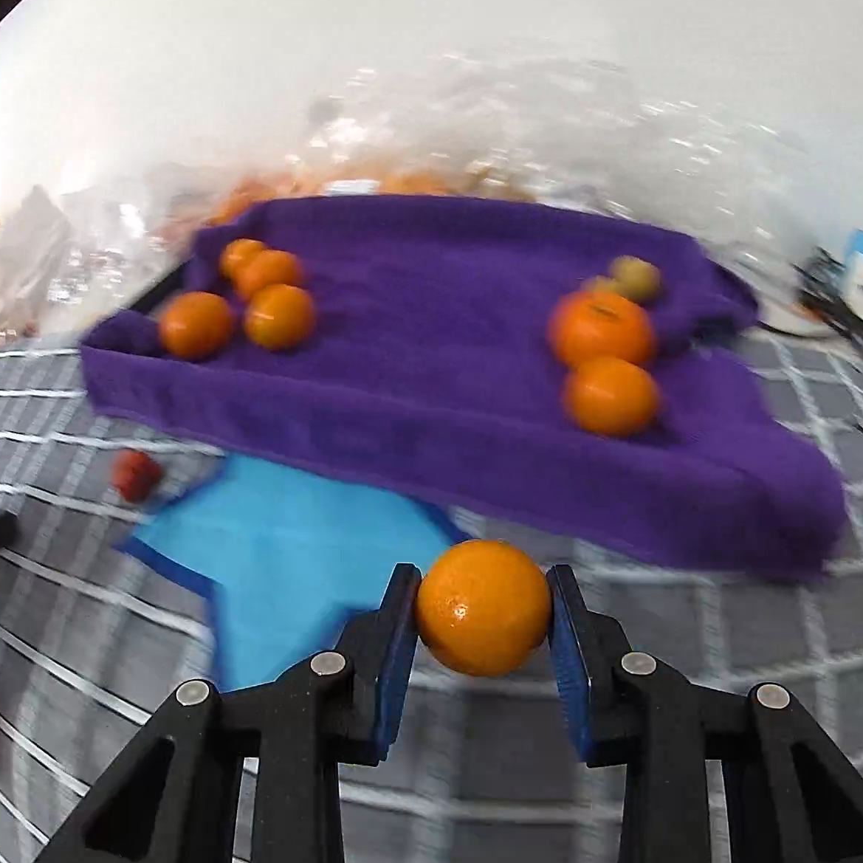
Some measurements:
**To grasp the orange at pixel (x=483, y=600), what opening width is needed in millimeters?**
roughly 31 millimetres

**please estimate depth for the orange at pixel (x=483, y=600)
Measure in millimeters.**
roughly 97 millimetres

